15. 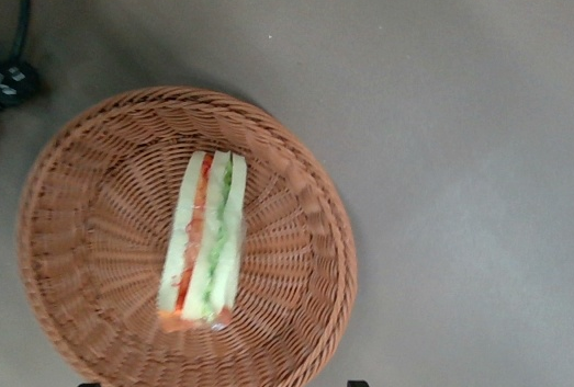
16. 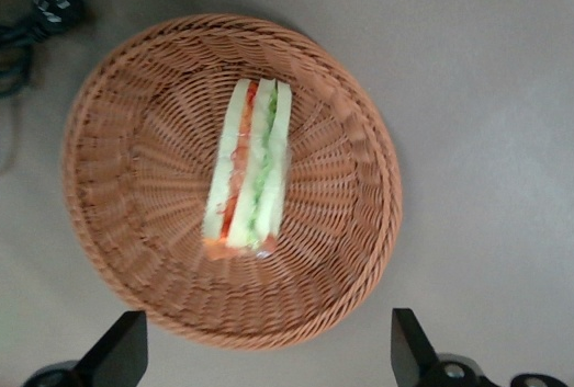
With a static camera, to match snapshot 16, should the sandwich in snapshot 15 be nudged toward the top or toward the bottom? toward the top
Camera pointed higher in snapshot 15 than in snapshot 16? yes
